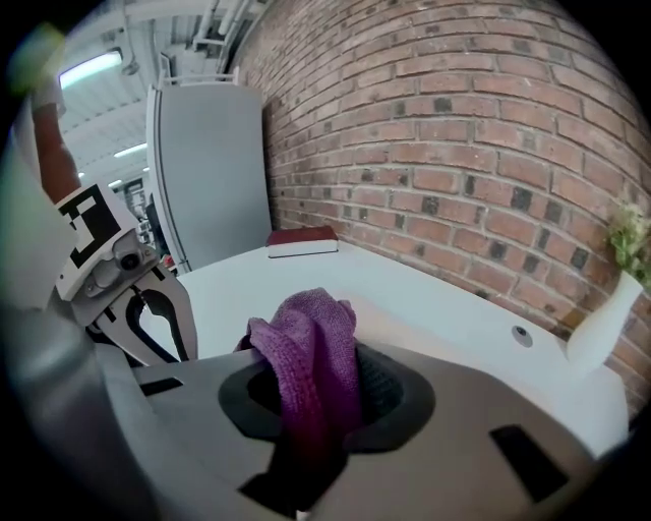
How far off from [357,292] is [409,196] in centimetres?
27.4

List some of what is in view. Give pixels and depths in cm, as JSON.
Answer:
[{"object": "tall grey refrigerator", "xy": [209, 172], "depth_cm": 55.8}]

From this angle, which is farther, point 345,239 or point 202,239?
point 202,239

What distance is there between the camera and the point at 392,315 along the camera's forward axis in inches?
10.17

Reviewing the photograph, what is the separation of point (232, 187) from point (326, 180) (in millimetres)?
494

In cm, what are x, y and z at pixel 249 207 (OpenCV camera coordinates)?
(-42.7, -29.5, 76.2)

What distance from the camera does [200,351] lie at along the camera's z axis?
188 millimetres

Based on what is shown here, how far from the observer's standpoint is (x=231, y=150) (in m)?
0.58

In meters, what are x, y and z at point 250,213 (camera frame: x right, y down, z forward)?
(-0.426, -0.265, 0.778)

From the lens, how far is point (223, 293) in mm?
317

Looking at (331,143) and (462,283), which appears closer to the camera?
(462,283)

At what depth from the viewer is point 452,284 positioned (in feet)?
1.08

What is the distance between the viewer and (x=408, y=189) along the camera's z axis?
0.34 meters

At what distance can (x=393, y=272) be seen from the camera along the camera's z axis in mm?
385

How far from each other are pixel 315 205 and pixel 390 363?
641 mm

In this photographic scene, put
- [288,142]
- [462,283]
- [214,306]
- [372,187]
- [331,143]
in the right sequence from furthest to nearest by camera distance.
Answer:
[288,142], [331,143], [372,187], [462,283], [214,306]

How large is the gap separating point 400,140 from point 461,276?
1.214ft

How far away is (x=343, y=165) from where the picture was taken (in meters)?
0.46
